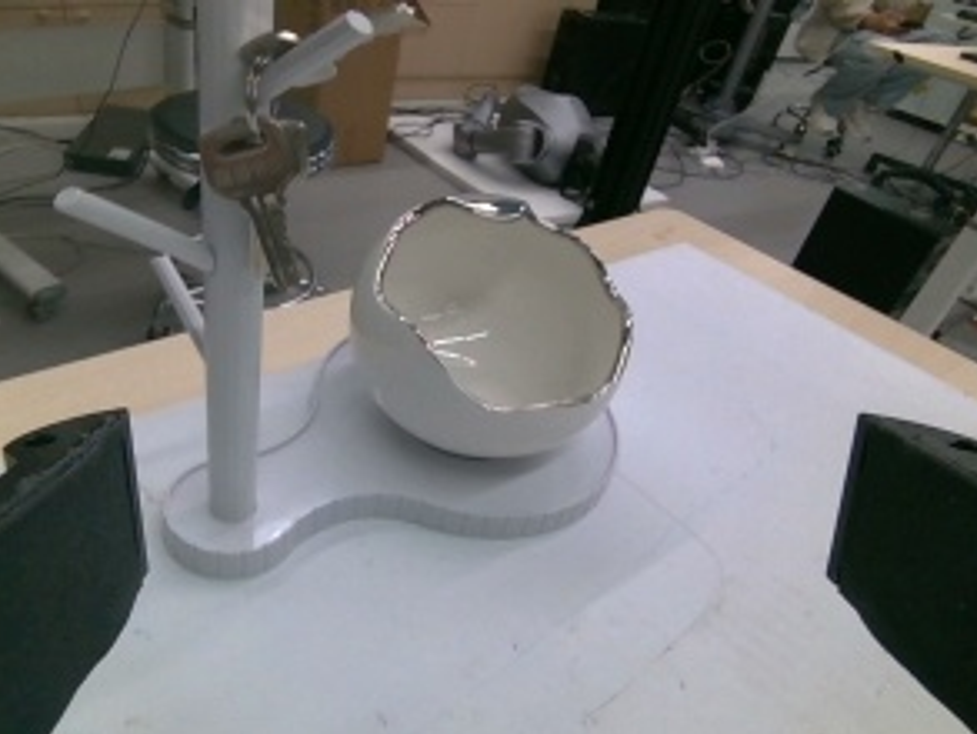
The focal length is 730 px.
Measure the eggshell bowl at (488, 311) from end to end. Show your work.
Physical size ≈ 12.3 cm
Edges: (375, 257), (602, 409)
Apparent size = √((602 - 375)² + (409 - 257)²) = 273 px
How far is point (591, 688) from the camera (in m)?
0.288
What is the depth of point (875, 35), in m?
2.847
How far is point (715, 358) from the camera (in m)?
0.507
